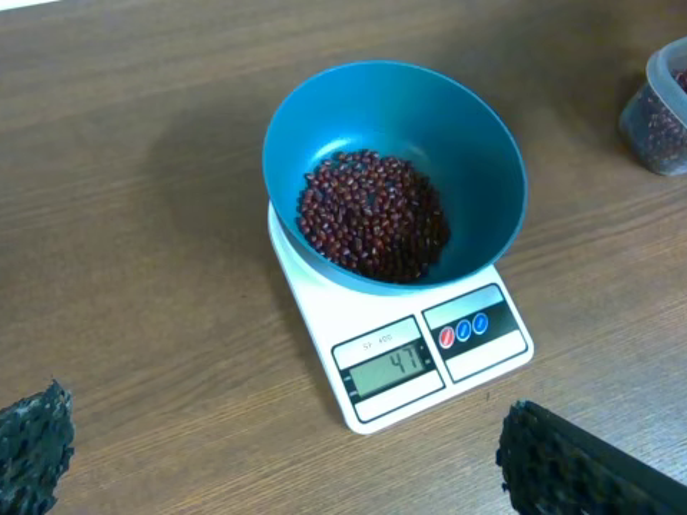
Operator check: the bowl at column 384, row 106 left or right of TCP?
right

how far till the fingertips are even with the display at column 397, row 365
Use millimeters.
189

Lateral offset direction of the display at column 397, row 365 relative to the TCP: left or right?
right

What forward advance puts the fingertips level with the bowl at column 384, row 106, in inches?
11.6

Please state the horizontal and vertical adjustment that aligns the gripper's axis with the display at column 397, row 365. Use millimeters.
72 right and 139 down

